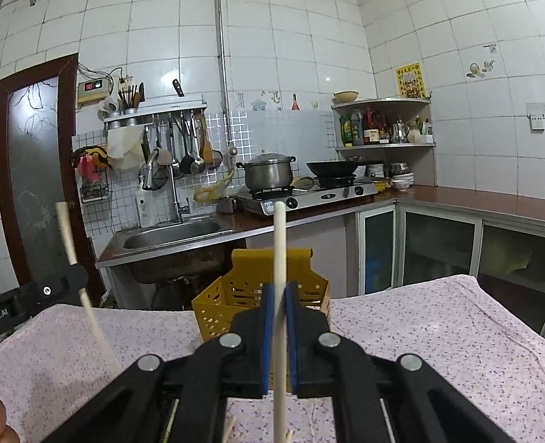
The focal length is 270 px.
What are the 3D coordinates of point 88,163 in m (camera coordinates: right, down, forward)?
(-1.010, -0.313, 1.176)

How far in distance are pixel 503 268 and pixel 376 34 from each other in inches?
80.25

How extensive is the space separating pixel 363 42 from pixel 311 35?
0.567 meters

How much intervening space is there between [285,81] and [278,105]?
0.196 metres

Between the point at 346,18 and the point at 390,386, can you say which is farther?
the point at 346,18

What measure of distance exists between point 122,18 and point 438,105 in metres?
2.192

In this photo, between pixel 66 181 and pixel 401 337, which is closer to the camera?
pixel 401 337

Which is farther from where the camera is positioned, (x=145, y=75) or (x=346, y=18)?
(x=346, y=18)

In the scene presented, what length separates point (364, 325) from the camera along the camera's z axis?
388 mm

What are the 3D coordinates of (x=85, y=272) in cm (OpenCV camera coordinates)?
(-14.1, 3.9, 16.1)

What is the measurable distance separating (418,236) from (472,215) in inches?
15.58

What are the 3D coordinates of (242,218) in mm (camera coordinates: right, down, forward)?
(-143, -15, 1285)

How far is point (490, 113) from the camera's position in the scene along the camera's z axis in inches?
44.30

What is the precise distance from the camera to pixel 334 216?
121.6 centimetres

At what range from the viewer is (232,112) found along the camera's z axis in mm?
1514

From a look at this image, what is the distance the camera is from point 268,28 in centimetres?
150.7

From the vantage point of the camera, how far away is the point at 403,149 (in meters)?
1.872

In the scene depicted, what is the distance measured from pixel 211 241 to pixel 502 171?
5.567ft

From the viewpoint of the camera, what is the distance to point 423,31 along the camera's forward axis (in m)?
1.344

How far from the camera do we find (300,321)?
9.0 cm

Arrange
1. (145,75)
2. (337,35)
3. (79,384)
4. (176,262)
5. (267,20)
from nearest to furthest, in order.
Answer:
(79,384), (176,262), (145,75), (267,20), (337,35)

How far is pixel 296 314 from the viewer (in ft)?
0.307

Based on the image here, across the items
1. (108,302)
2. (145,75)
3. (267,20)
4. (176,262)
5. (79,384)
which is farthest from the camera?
(267,20)
